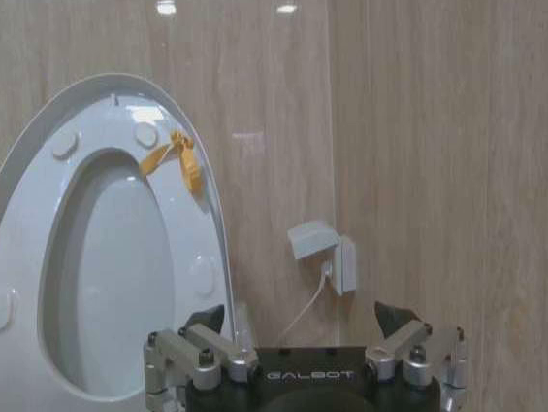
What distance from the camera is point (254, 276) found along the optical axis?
2.546 ft

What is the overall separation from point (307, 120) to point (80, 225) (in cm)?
51.5

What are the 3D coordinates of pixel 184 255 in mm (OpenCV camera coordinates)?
(-136, 56, 484)

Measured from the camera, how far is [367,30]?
57.0cm

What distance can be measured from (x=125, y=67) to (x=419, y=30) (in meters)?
0.639

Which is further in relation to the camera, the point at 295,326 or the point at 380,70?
the point at 295,326

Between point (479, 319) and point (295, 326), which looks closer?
point (479, 319)

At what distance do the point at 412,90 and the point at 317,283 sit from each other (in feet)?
1.466

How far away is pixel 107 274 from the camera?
1.722ft

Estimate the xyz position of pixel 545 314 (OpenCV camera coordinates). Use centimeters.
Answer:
(23.9, 7.1, 25.5)

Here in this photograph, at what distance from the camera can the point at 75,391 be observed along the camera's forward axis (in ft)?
1.470

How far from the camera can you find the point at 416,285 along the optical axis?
463 millimetres

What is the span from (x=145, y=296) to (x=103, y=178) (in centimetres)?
16.3

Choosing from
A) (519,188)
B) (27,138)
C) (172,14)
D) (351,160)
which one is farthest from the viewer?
(172,14)

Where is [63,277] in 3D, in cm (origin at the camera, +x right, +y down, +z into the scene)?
(-32.7, 8.3, 49.4)

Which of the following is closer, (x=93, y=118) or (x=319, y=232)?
(x=93, y=118)

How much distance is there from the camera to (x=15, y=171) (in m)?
0.499

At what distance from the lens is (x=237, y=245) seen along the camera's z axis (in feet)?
2.542

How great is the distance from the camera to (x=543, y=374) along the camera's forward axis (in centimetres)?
26.1

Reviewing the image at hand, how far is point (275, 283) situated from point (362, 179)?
29.4 centimetres

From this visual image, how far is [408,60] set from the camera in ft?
1.460

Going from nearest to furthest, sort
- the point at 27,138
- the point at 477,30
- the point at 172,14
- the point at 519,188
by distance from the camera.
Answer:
the point at 519,188, the point at 477,30, the point at 27,138, the point at 172,14

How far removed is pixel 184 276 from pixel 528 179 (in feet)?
1.416
